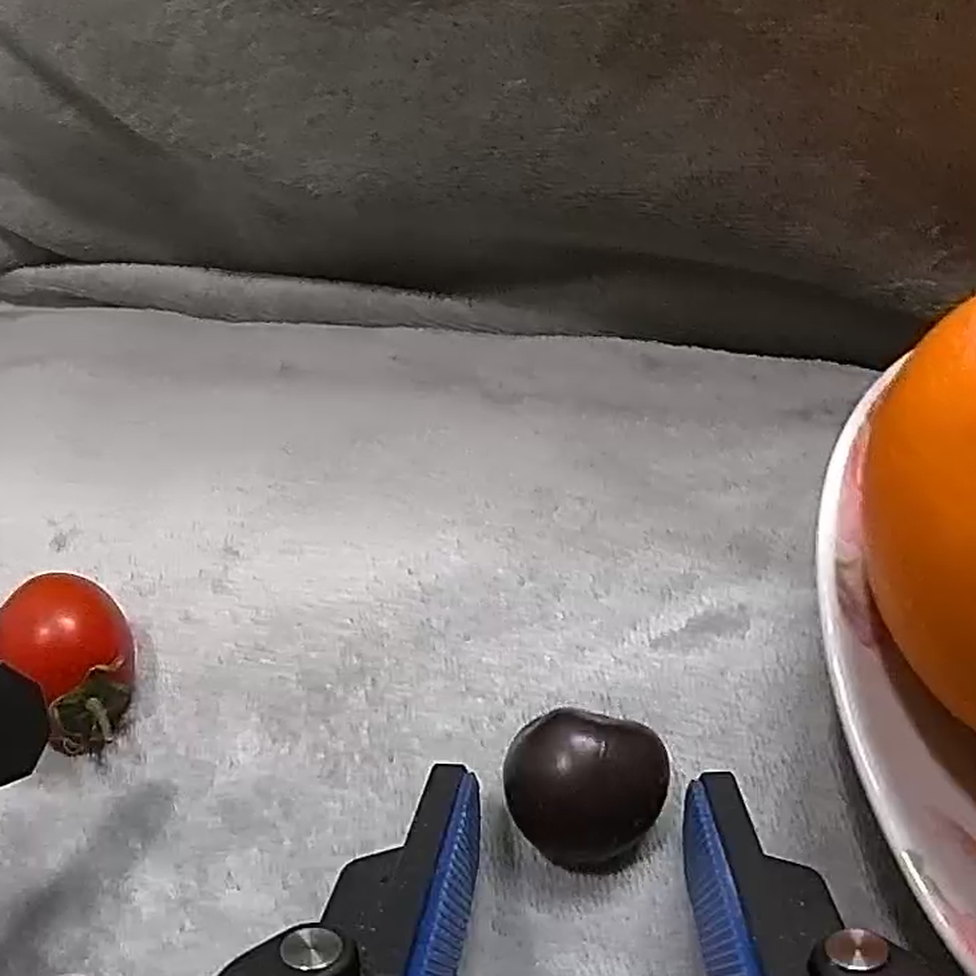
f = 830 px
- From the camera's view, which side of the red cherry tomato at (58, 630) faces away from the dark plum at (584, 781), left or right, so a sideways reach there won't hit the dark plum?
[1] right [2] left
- [2]
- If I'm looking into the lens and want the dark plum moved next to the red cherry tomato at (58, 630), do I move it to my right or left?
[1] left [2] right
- [2]
